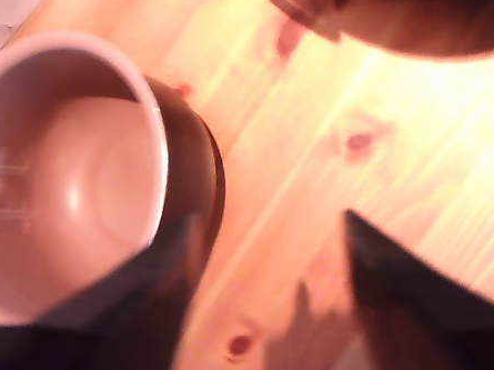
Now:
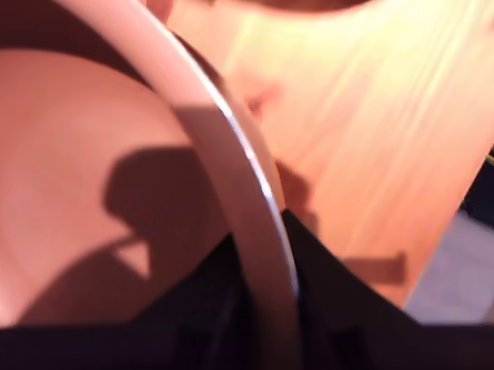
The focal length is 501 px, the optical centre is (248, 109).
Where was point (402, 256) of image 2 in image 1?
out of view
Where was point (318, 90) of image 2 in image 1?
[434, 135]
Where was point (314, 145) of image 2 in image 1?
[425, 192]
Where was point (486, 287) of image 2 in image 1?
out of view
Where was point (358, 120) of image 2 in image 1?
[477, 173]
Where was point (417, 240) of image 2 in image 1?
out of view
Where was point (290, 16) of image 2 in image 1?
[413, 58]
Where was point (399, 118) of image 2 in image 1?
out of view
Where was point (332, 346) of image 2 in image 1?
on the gripper
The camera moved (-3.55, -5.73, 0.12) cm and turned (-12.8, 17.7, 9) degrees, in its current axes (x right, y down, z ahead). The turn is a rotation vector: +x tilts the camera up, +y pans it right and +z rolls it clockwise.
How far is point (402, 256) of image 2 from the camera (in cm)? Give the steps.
In image 1: out of view, so can't triangulate
Depth ≈ 35.4 cm
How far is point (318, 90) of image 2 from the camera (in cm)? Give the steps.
In image 1: (434, 135)
Lens distortion: small
With the camera's turn undone = (434, 135) rotated by (12.8, -17.7, -9) degrees = (266, 7)
Parallax in y = 7 − 90 = -83 px
Pixels from centre = 7 − 109 = -102 px
Depth = (focal length × move down − pixels from centre × move ahead) / parallax = (501 × (-5.73) − (-102) × 0.12) / (-83) = (-2870.73 − (-12.24)) / (-83) = -2858.49 / (-83) = 34.4 cm
